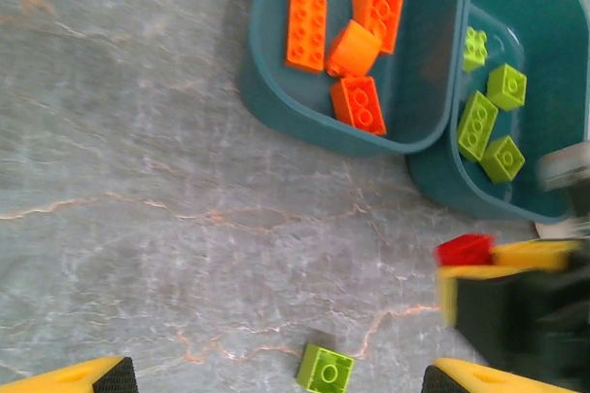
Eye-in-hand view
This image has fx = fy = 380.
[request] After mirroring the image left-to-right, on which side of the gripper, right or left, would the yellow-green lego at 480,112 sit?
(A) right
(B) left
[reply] B
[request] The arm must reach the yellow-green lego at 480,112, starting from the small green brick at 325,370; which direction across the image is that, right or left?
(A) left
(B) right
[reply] B
